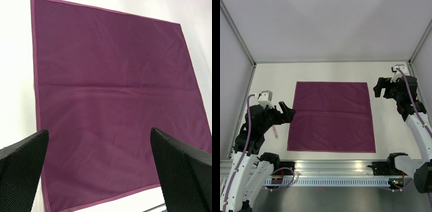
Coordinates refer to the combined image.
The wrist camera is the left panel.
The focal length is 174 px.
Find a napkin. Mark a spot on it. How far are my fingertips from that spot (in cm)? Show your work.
Where the fingertips would meet: pixel (97, 128), depth ≈ 14.9 cm
Napkin: pixel (115, 88), depth ≈ 42.4 cm
Ahead = object depth - fingertip depth = 42.4 - 14.9 = 27.5 cm
Right of the fingertips ≈ 3.9 cm
Down from the fingertips ≈ -6.3 cm
Total distance = sqrt(ahead^2 + right^2 + down^2) = sqrt(27.5^2 + 3.9^2 + (-6.3)^2) = 28.5 cm
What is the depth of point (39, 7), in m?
0.40
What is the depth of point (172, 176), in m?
0.10
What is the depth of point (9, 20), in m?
0.36
